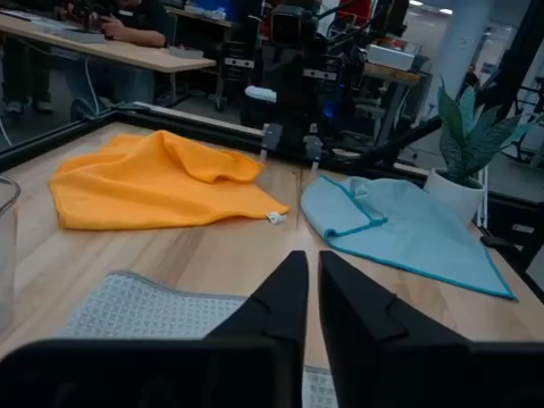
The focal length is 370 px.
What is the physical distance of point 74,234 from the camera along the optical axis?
402mm

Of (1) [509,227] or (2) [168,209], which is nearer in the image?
(2) [168,209]

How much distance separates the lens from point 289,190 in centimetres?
63.0

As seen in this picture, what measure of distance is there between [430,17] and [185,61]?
108.45 inches

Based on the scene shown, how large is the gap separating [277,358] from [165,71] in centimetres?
206.9

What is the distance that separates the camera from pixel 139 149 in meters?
0.55

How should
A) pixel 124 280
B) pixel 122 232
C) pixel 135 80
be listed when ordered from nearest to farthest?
pixel 124 280 < pixel 122 232 < pixel 135 80

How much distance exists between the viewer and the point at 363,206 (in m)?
0.59

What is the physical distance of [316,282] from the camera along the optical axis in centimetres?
41.5

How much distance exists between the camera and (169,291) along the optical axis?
1.123ft

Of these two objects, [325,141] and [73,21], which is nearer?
[325,141]

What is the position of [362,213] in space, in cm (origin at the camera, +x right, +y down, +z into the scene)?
(14.4, 1.5, 57.9)

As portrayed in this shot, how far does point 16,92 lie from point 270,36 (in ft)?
10.09

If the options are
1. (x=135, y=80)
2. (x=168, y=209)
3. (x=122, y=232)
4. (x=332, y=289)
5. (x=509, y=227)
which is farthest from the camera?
(x=135, y=80)

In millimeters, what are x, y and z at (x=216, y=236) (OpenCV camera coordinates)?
(-68, 41, 455)

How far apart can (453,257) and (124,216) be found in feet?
1.49

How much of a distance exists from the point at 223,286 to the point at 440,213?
42.1 centimetres

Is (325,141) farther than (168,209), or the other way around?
(325,141)

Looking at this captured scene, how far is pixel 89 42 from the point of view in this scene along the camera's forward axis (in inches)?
79.37

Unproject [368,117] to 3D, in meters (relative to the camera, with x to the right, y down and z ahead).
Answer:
(0.716, -0.638, 2.704)

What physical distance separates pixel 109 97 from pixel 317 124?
215.5cm

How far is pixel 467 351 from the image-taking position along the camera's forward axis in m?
0.04

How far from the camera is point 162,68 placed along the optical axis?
1.90 meters
